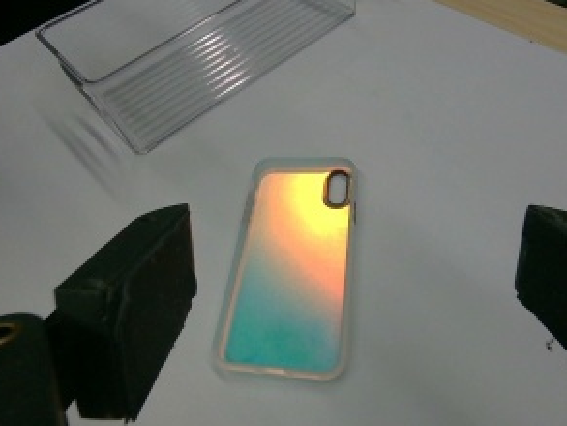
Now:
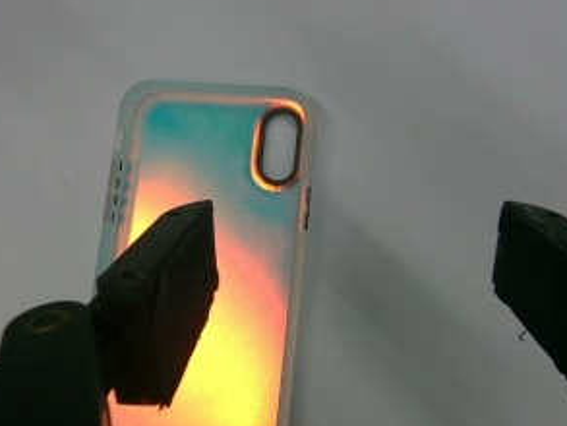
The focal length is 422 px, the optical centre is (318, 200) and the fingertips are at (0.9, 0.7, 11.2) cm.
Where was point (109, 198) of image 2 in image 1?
[241, 220]
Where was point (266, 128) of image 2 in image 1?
[329, 181]
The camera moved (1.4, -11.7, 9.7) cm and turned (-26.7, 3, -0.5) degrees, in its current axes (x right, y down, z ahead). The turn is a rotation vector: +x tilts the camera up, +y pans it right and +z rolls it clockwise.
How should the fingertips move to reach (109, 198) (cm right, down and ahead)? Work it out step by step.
In image 1: (241, 220)
Lens distortion: small
Corrected for the turn = (241, 220) rotated by (26.7, -3, 0.5) degrees = (210, 10)
Shift in y = 10 - 198 = -188 px
Pixels from centre = 10 - 200 = -190 px
Depth = (focal length * move down - pixels from centre * move ahead) / shift = (422 * (-11.7) - (-190) * 9.7) / (-188) = (-4937.4 - (-1843)) / (-188) = -3094.4 / (-188) = 16.5 cm
Right of the camera = (x - centre x) * depth / focal length = (109 - 318) * 16.5 / 422 = -8.2 cm
Down from the camera = (y - centre y) * depth / focal length = (198 - 200) * 16.5 / 422 = -0.1 cm
Offset = (right, down, depth) - fingertips = (-8.2, -0.1, 16.5) - (0.9, 0.7, 11.2) = (-9.1, -0.8, 5.3) cm
Would closing now pinch that exact spot? no
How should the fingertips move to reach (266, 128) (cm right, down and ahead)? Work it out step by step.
In image 1: (329, 181)
Lens distortion: small
Corrected for the turn = (329, 181) rotated by (26.7, -3, 0.5) degrees = (308, -37)
Shift in y = -37 - 128 = -165 px
Pixels from centre = -37 - 200 = -237 px
Depth = (focal length * move down - pixels from centre * move ahead) / shift = (422 * (-11.7) - (-237) * 9.7) / (-165) = (-4937.4 - (-2298.9)) / (-165) = -2638.5 / (-165) = 16.0 cm
Right of the camera = (x - centre x) * depth / focal length = (266 - 318) * 16.0 / 422 = -2.0 cm
Down from the camera = (y - centre y) * depth / focal length = (128 - 200) * 16.0 / 422 = -2.7 cm
Offset = (right, down, depth) - fingertips = (-2.0, -2.7, 16.0) - (0.9, 0.7, 11.2) = (-2.9, -3.4, 4.8) cm
Would closing now pinch that exact spot? no
